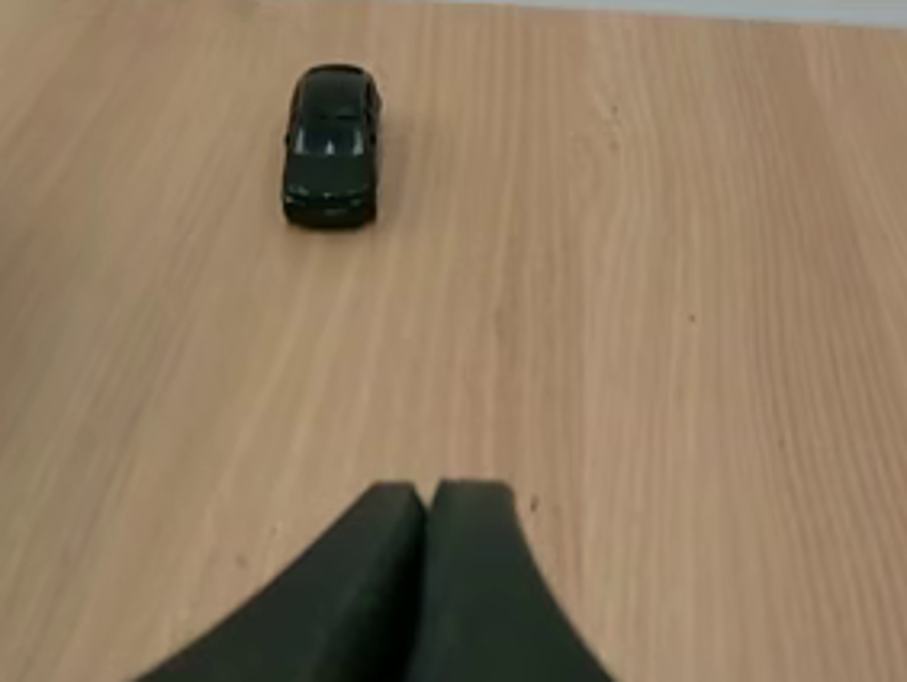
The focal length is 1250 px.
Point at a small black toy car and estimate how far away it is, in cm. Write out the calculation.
Location: (336, 110)
Opposite edges: (288, 144), (378, 148)
Size in pixels = sqrt((378 - 288)^2 + (148 - 144)^2) = 90 px
Actual size ≈ 2.7 cm
Distance = focal length * actual size / size in pixels = 1250 * 2.7 / 90 = 37.5 cm
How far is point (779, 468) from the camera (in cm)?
30.1
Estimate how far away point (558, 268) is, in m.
0.36
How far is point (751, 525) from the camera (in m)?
0.28
